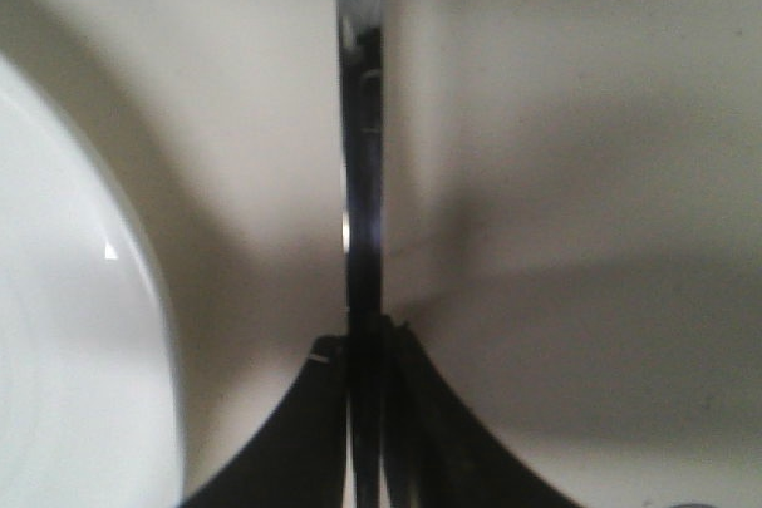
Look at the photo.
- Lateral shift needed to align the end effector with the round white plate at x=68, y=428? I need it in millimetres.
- My estimate is 66 millimetres to the left.
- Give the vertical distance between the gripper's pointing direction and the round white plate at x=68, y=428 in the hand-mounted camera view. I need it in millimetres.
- Offset is 22 millimetres down.
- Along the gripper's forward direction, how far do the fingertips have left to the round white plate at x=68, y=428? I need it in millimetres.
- 13 millimetres or so.
